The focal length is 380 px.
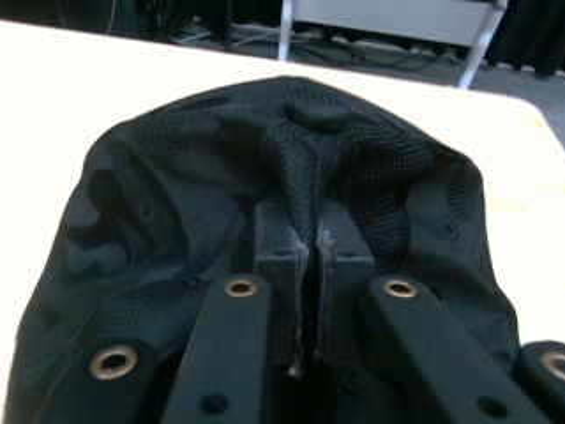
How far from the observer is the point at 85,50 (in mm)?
408

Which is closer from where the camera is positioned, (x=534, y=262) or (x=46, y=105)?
(x=534, y=262)

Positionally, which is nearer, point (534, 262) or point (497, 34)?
point (534, 262)

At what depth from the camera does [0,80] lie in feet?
1.141

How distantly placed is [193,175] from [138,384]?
7.2cm

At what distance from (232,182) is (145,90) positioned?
28.8 cm

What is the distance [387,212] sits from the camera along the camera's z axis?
117 mm

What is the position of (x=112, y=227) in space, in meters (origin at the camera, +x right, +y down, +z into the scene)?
(-0.052, 0.005, 0.113)

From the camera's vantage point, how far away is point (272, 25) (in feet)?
6.593

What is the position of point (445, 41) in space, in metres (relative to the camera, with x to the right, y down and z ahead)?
(0.632, -0.663, 1.525)

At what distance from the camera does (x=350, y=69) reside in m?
1.780

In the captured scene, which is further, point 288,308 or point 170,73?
point 170,73

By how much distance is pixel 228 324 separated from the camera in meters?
0.064

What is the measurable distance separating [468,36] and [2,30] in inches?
61.30

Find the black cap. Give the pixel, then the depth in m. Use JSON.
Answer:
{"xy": [191, 188], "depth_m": 0.115}

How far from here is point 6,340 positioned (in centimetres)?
17.8

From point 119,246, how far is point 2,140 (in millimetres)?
251

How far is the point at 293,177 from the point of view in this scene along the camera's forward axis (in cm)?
9.8
